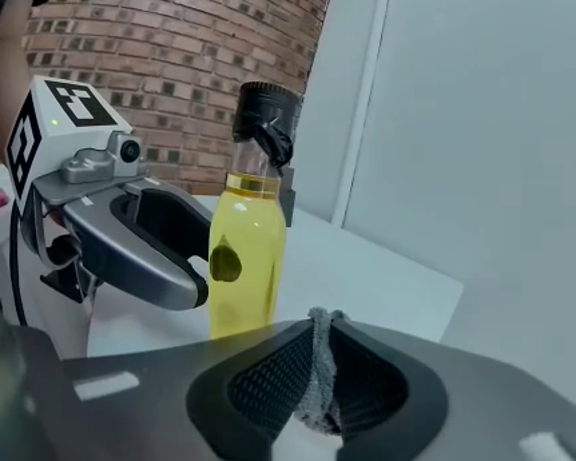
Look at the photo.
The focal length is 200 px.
Operator: what depth is the surface at <167, 250> at
A: 17.9 cm
B: 11.2 cm
Robot: B
Operator: between the surface at <361, 75> and the surface at <326, 74> which is further from camera
A: the surface at <361, 75>
B: the surface at <326, 74>
Robot: B
Operator: Give me the depth of the surface at <416, 301>.
A: 5.9 cm
B: 12.9 cm
C: 27.8 cm
Robot: C
Operator: Between the surface at <472, 151> and the surface at <398, 317>, which is further from where the shot was taken?
A: the surface at <398, 317>
B: the surface at <472, 151>
Robot: B
